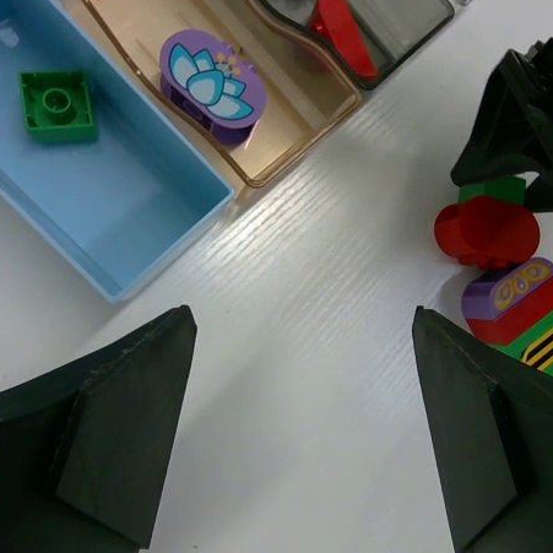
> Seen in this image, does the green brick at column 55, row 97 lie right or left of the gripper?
left
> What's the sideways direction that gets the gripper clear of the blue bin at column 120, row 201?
right
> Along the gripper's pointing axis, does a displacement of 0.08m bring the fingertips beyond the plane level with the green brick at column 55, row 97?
no
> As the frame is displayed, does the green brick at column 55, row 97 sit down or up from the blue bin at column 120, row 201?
up
